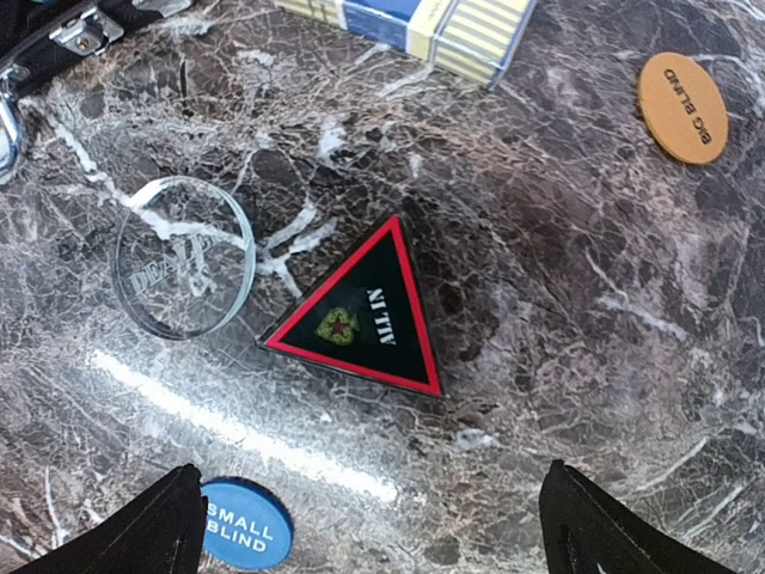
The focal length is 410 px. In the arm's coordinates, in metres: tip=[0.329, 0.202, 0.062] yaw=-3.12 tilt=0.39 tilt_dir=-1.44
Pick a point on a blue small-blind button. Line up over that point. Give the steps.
Blue small-blind button: at (245, 526)
Going straight down, the gripper lands at: (379, 423)
Error right in the picture ≈ -0.057 m
Error up in the picture ≈ -0.051 m
Picture right, in the arm's axes = (cos(yaw), sin(yaw)) = (cos(-3.12), sin(-3.12)) = (-1.000, -0.022)
Picture up, in the arm's axes = (-sin(yaw), cos(yaw)) = (0.022, -1.000)
Move = error right * picture right + error up * picture up = -0.057 * (-1.000, -0.022) + (-0.051) * (0.022, -1.000) = (0.056, 0.052) m
Target = tip + move = (0.329, 0.202) + (0.056, 0.052) = (0.385, 0.254) m
Distance to move = sqrt(0.056^2 + 0.052^2) = 0.076 m
Lined up before the move (within 0.02 m)? 0.076 >= 0.02, so no
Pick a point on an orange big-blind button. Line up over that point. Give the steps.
Orange big-blind button: at (681, 108)
Going straight down, the gripper lands at: (379, 423)
Error right in the picture ≈ 0.125 m
Error up in the picture ≈ 0.122 m
Picture right, in the arm's axes = (cos(yaw), sin(yaw)) = (cos(-3.12), sin(-3.12)) = (-1.000, -0.022)
Picture up, in the arm's axes = (-sin(yaw), cos(yaw)) = (0.022, -1.000)
Move = error right * picture right + error up * picture up = 0.125 * (-1.000, -0.022) + 0.122 * (0.022, -1.000) = (-0.122, -0.125) m
Target = tip + move = (0.329, 0.202) + (-0.122, -0.125) = (0.207, 0.077) m
Distance to move = sqrt((-0.122)^2 + (-0.125)^2) = 0.175 m
Lined up before the move (within 0.02 m)? 0.175 >= 0.02, so no
